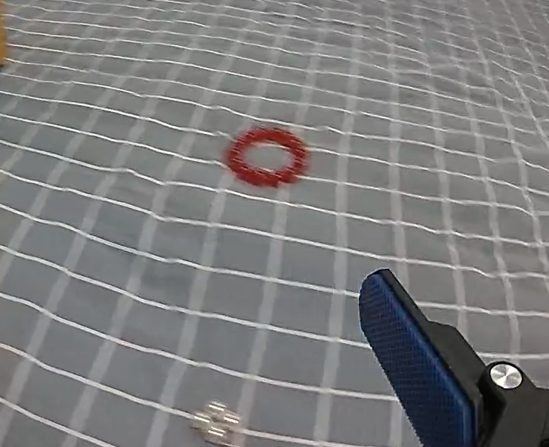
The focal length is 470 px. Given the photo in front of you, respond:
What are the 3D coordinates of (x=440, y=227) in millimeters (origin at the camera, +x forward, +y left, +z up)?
(382, -143, -7)

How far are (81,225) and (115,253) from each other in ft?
0.124

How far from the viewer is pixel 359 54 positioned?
564 millimetres

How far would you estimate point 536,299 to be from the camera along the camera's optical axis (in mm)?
344

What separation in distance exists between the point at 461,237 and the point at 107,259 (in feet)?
0.941

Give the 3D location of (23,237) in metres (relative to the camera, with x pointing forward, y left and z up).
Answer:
(0.323, 0.192, -0.016)

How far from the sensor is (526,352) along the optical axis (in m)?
0.316

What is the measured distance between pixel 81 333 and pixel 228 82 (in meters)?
0.315

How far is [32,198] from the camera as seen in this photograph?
349 millimetres

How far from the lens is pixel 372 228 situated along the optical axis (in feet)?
1.221

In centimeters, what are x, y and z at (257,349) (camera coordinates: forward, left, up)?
(30.2, 0.9, -8.4)

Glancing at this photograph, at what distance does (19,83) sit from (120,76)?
4.69 inches

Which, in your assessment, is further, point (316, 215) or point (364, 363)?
point (316, 215)

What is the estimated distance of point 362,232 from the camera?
0.368m

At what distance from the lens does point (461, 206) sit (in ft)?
1.313

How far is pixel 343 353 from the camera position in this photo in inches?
12.07

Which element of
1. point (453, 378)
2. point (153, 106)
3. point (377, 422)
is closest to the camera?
point (453, 378)

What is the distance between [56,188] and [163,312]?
0.147 m

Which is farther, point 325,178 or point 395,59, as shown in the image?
point 395,59

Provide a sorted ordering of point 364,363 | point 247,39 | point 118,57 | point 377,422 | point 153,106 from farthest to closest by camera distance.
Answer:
point 247,39 > point 118,57 > point 153,106 > point 364,363 > point 377,422

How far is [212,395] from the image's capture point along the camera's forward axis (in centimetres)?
27.9

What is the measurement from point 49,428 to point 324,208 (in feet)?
0.858

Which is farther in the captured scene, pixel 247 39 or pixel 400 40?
pixel 400 40
